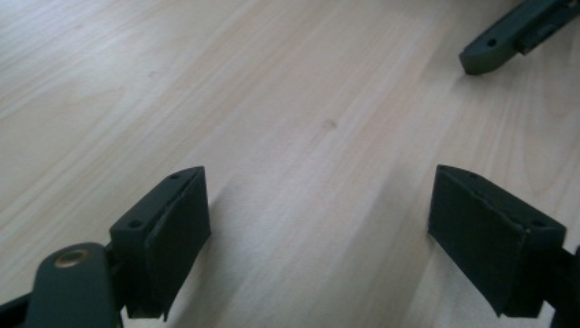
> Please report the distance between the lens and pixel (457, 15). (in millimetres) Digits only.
165
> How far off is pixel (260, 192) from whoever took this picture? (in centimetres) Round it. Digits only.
11
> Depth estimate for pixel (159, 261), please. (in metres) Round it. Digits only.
0.06
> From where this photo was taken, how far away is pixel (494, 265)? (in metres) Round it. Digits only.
0.07
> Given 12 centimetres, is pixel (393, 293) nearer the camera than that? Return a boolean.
true
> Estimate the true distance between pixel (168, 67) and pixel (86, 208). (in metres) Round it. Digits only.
0.07
